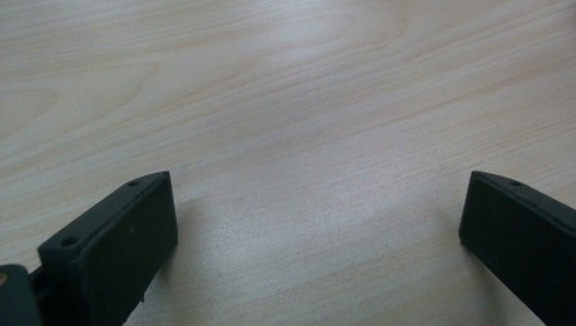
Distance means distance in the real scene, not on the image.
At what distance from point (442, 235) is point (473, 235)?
0.091 ft

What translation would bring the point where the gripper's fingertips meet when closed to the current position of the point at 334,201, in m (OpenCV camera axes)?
(0.009, 0.008, 0.005)

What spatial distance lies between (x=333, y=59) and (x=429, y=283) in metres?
0.108

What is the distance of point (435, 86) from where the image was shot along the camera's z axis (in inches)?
5.56

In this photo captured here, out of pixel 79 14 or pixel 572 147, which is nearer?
pixel 572 147

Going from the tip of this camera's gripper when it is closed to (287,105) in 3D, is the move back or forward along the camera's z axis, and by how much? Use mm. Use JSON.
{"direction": "forward", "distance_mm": 22}

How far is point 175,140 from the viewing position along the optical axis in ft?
0.418

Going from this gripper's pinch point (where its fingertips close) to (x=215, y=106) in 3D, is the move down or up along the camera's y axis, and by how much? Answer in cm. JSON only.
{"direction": "up", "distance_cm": 3.3}

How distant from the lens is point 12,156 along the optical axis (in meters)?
0.122

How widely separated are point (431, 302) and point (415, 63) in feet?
0.357

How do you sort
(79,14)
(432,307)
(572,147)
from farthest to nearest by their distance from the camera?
1. (79,14)
2. (572,147)
3. (432,307)

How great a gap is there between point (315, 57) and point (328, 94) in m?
0.022

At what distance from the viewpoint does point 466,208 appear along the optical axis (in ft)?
0.295

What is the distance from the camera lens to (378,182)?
0.122 m

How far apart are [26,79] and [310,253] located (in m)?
0.152

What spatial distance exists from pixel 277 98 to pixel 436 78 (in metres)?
0.078

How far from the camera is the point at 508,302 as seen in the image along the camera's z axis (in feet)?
0.310

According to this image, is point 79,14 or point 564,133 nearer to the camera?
point 564,133

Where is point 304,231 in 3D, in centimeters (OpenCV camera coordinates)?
(0.6, 2.6, 11.4)

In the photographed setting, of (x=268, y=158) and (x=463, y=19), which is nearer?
(x=268, y=158)

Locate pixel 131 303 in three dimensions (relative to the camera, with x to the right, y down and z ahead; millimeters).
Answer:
(-37, 33, 69)

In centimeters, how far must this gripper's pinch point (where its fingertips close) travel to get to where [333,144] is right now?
2.4

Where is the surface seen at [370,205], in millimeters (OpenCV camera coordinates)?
(33, 17, 119)

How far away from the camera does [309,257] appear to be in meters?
0.111

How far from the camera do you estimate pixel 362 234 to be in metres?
0.114

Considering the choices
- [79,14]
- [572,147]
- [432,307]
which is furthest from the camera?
[79,14]

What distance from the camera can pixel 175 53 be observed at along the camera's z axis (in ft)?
0.475
